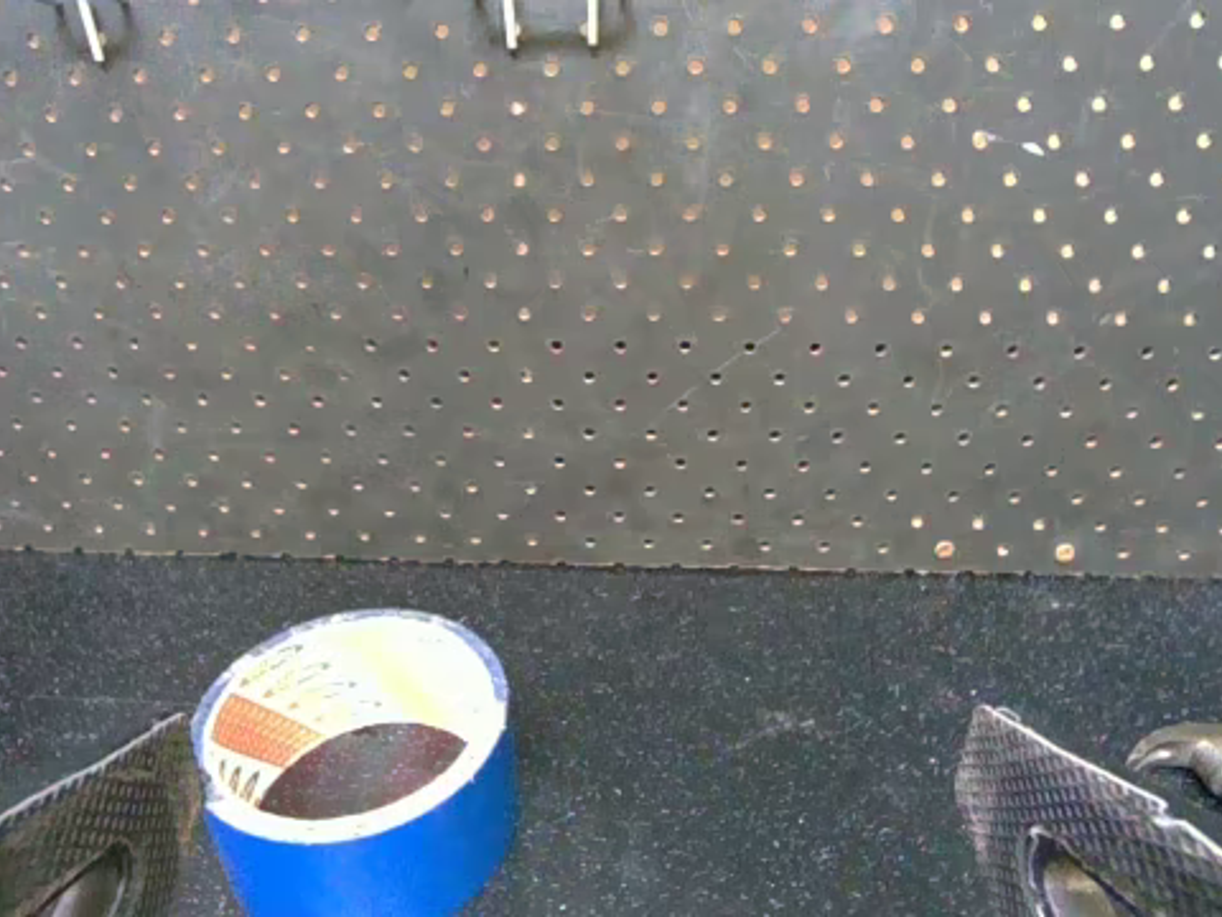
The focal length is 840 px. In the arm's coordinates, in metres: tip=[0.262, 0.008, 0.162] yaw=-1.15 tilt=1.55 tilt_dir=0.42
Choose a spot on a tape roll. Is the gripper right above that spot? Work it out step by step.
Tape roll: at (350, 737)
Where the gripper would land: below the image
Gap right in the image ≈ -0.087 m
Gap up in the image ≈ 0.138 m
Image right, in the arm's axes = (cos(yaw), sin(yaw)) = (cos(-1.15), sin(-1.15)) = (0.408, -0.913)
Image up, in the arm's axes = (-sin(yaw), cos(yaw)) = (0.913, 0.408)
Move = gap right × image right + gap up × image up = -0.087 × (0.408, -0.913) + 0.138 × (0.913, 0.408) = (0.090, 0.136) m
Goal = tip + move = (0.262, 0.008) + (0.090, 0.136) = (0.352, 0.144) m
Distance to move = √(0.090² + 0.136²) = 0.163 m
Lined up (within 0.02 m)? 0.163 ≥ 0.02, so no
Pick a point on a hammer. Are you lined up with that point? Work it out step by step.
Hammer: at (1215, 750)
Where the gripper would land: below the image
Gap right in the image ≈ 0.202 m
Gap up in the image ≈ 0.120 m
Image right, in the arm's axes = (cos(yaw), sin(yaw)) = (cos(-1.15), sin(-1.15)) = (0.408, -0.913)
Image up, in the arm's axes = (-sin(yaw), cos(yaw)) = (0.913, 0.408)
Move = gap right × image right + gap up × image up = 0.202 × (0.408, -0.913) + 0.120 × (0.913, 0.408) = (0.192, -0.135) m
Goal = tip + move = (0.262, 0.008) + (0.192, -0.135) = (0.454, -0.127) m
Distance to move = √(0.192² + (-0.135)²) = 0.235 m
Lined up (within 0.02 m)? 0.235 ≥ 0.02, so no
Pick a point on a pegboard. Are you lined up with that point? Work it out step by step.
Pegboard: at (793, 284)
Where the gripper would land: below the image
Gap right in the image ≈ 0.078 m
Gap up in the image ≈ 0.245 m
Image right, in the arm's axes = (cos(yaw), sin(yaw)) = (cos(-1.15), sin(-1.15)) = (0.408, -0.913)
Image up, in the arm's axes = (-sin(yaw), cos(yaw)) = (0.913, 0.408)
Move = gap right × image right + gap up × image up = 0.078 × (0.408, -0.913) + 0.245 × (0.913, 0.408) = (0.256, 0.029) m
Goal = tip + move = (0.262, 0.008) + (0.256, 0.029) = (0.518, 0.037) m
Distance to move = √(0.256² + 0.029²) = 0.258 m
Lined up (within 0.02 m)? 0.258 ≥ 0.02, so no
